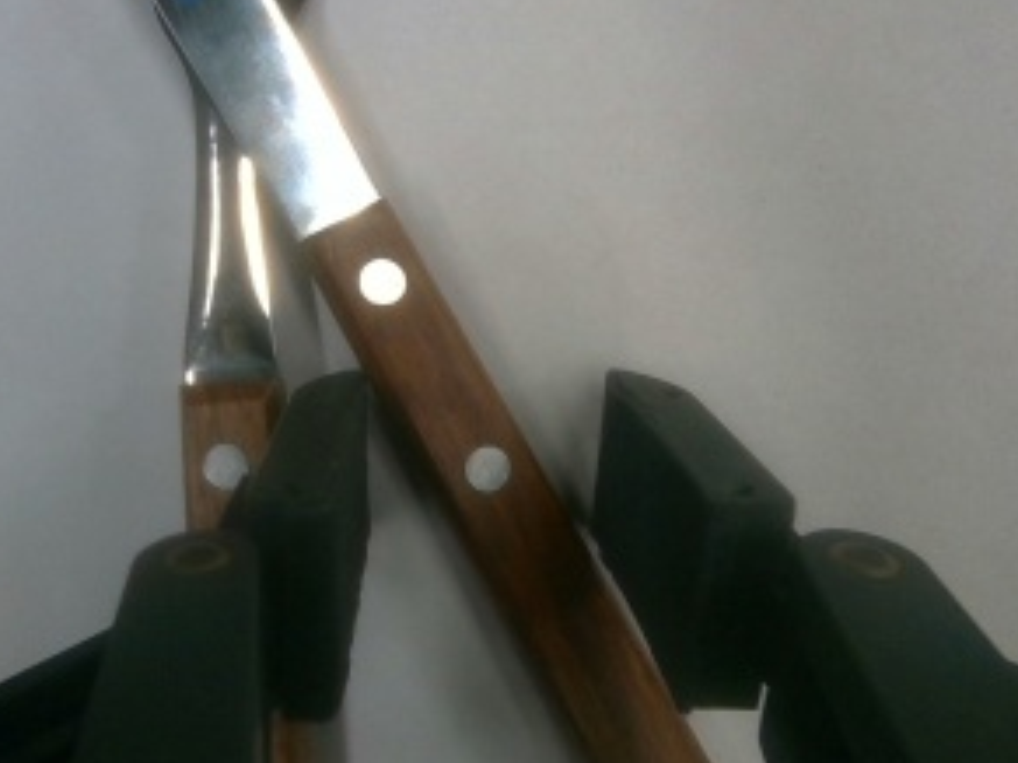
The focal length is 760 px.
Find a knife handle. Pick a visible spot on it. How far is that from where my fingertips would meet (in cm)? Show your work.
Where the fingertips would meet: at (474, 436), depth ≈ 11.2 cm
Knife handle: at (414, 351), depth ≈ 9.8 cm
Forward = object depth - fingertip depth = 9.8 - 11.2 = -1.4 cm
Right of the fingertips ≈ -0.9 cm
Down from the fingertips ≈ -1.2 cm
Total distance = √(forward² + right² + down²) = √((-1.4)² + (-0.9)² + (-1.2)²) = 2.1 cm
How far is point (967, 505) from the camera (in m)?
0.109
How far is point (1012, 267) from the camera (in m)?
0.107
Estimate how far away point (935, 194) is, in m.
0.106
